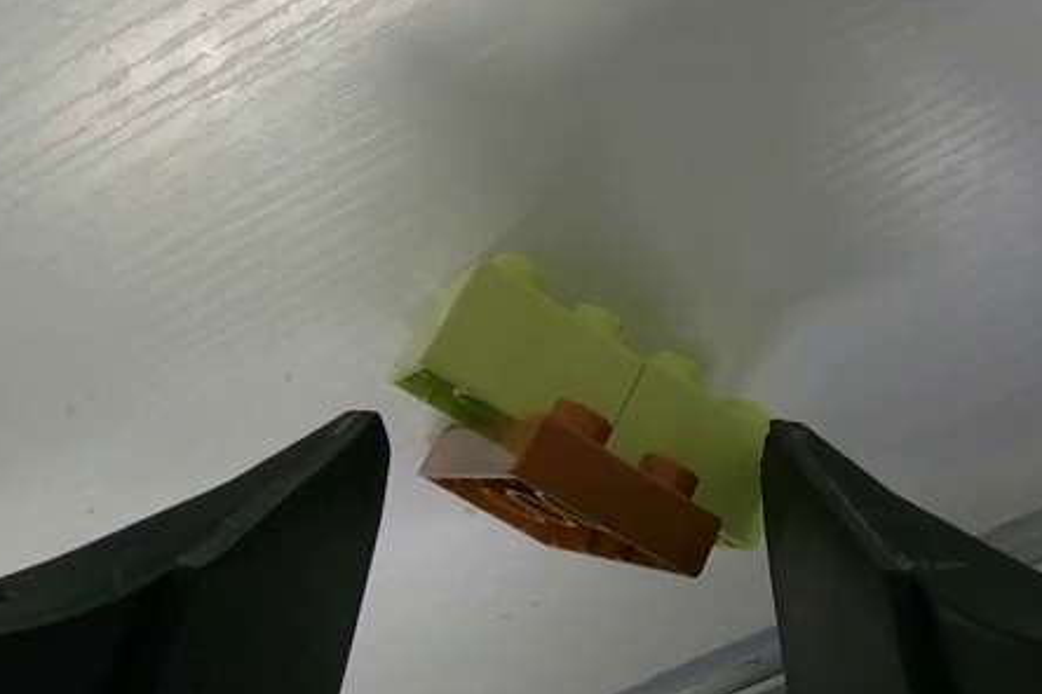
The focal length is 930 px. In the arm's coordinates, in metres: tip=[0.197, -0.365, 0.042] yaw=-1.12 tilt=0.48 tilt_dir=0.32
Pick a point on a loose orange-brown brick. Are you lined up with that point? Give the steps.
Loose orange-brown brick: pixel (578, 486)
Going straight down, the gripper lands at: (563, 437)
Gap right in the picture ≈ 0.001 m
Gap up in the picture ≈ 0.004 m
Picture right, in the arm's axes = (cos(yaw), sin(yaw)) = (cos(-1.12), sin(-1.12)) = (0.436, -0.900)
Picture up, in the arm's axes = (-sin(yaw), cos(yaw)) = (0.900, 0.436)
Move = gap right × picture right + gap up × picture up = 0.001 × (0.436, -0.900) + 0.004 × (0.900, 0.436) = (0.004, 0.001) m
Target = tip + move = (0.197, -0.365) + (0.004, 0.001) = (0.201, -0.364) m
Length of the move = √(0.004² + 0.001²) = 0.004 m
Lined up (within 0.02 m)? 0.004 < 0.02, so yes
